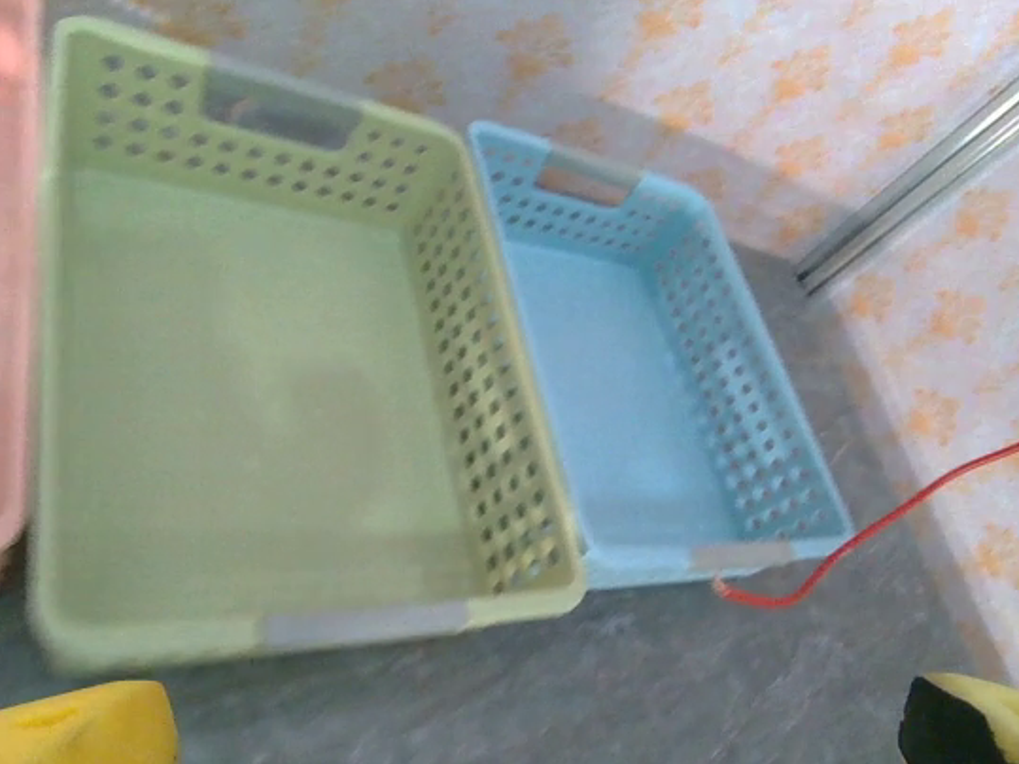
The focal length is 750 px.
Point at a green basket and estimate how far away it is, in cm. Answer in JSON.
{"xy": [295, 456], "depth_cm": 37.5}
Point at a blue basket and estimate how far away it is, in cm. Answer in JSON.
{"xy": [698, 477], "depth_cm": 52.8}
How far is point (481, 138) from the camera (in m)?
0.464
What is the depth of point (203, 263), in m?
0.402
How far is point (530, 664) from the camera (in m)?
0.391
